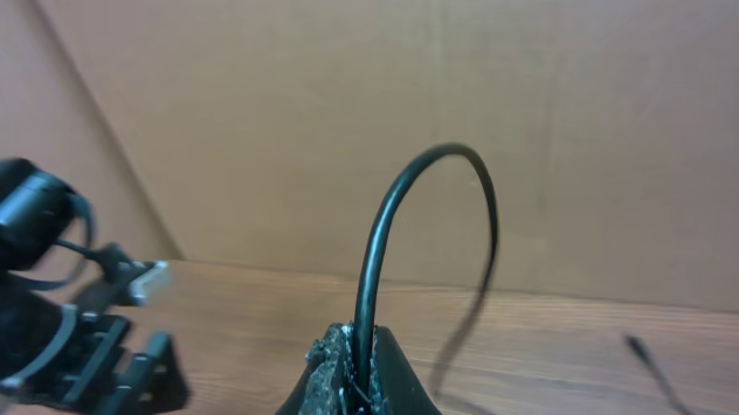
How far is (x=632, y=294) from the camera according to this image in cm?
59.9

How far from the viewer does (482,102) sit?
0.511m

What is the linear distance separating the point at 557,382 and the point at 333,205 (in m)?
0.445

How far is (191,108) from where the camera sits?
67.6cm

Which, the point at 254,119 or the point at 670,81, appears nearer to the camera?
the point at 670,81

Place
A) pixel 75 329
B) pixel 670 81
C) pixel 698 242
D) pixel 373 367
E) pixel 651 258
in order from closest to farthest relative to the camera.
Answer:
pixel 373 367, pixel 75 329, pixel 670 81, pixel 698 242, pixel 651 258

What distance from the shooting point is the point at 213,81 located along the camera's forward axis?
0.627 meters

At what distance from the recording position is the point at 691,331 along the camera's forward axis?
530 mm

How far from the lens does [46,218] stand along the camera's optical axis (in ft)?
0.916

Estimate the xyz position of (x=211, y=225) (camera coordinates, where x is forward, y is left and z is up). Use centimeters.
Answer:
(85.5, 35.8, -4.0)

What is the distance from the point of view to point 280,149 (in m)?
0.667

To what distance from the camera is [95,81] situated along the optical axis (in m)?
0.714

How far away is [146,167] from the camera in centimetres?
81.1

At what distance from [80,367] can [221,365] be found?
434 millimetres

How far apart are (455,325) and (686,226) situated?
1.177 ft

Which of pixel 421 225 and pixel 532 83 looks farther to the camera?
pixel 421 225

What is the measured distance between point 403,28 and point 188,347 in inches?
26.95

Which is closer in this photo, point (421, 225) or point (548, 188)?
point (548, 188)

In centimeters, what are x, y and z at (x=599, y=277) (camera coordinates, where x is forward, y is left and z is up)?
(61.2, -37.2, -11.4)

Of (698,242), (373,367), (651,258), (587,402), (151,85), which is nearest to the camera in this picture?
(373,367)

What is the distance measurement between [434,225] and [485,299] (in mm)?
158

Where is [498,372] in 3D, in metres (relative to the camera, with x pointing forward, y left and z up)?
(0.548, -0.187, -0.239)

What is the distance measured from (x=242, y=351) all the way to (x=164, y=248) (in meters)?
0.434
